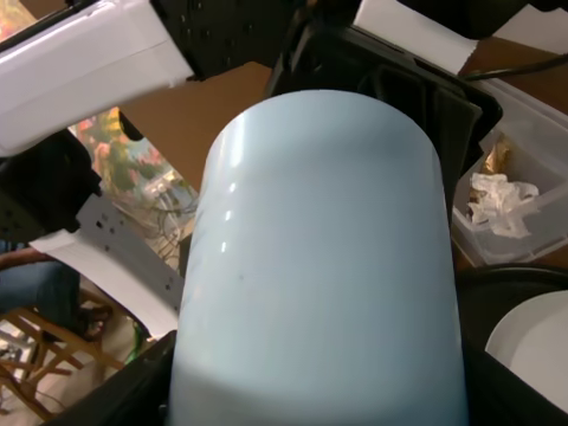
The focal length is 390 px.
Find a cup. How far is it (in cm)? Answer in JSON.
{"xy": [320, 260], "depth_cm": 7.3}
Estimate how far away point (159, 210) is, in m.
2.81
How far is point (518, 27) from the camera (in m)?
0.82
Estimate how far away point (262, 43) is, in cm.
20.9
